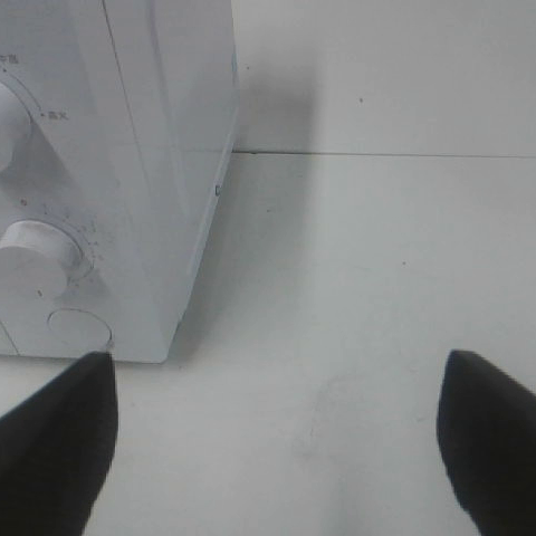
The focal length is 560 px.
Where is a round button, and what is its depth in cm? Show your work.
Location: (78, 328)
Endpoints: (51, 331), (109, 331)
Size in pixels = 109 - 51 = 58 px
Physical size ≈ 3.4 cm
Distance from the camera = focal length · physical size / size in pixels = 560 · 3.4 / 58 = 32.8 cm
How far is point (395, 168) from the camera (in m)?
0.499
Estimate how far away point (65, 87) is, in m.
0.219
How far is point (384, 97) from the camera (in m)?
0.591
